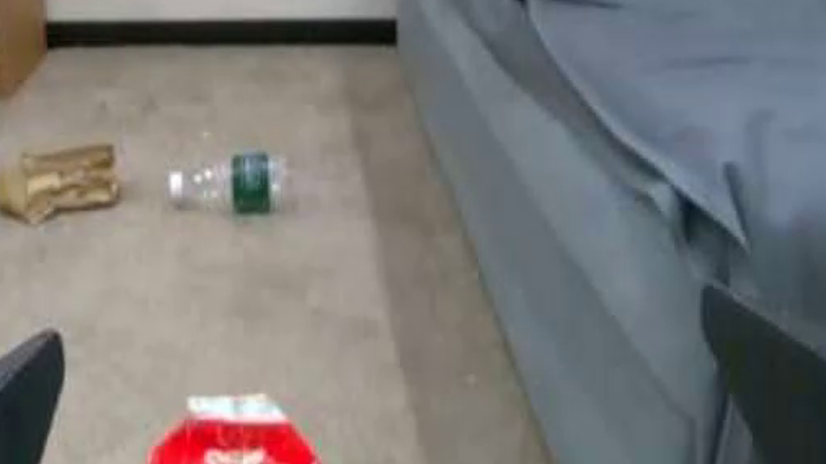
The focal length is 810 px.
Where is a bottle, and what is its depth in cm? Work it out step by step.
Position in the image: (253, 182)
Edges: (168, 182), (288, 182)
Apparent span = 288 - 168 = 120 px
Real span: about 17.4 cm
Distance from the camera = focal length * real span / apparent span = 810 * 17.4 / 120 = 117.4 cm
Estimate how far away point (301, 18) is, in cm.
189.6
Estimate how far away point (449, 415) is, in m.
0.813
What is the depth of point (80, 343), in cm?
91.1
